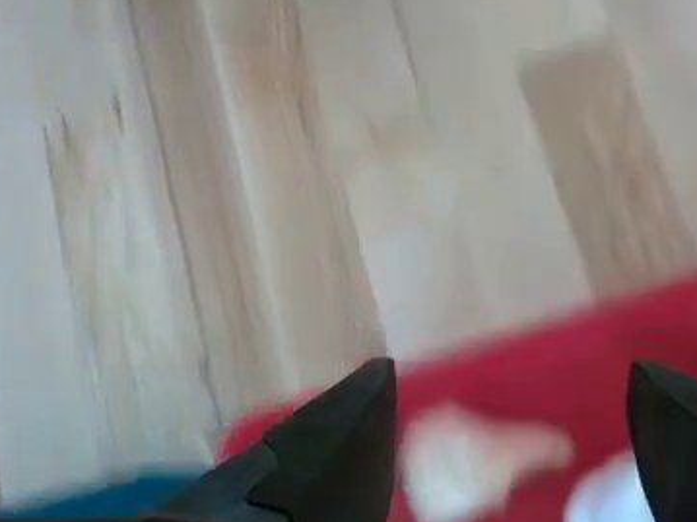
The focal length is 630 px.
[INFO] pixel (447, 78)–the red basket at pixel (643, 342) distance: 0.14 m
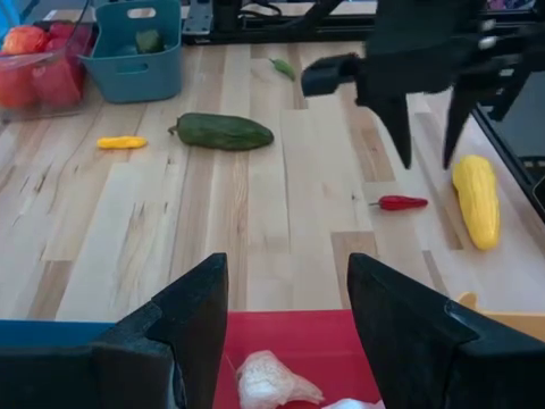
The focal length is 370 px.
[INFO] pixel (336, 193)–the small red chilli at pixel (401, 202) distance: 0.07 m
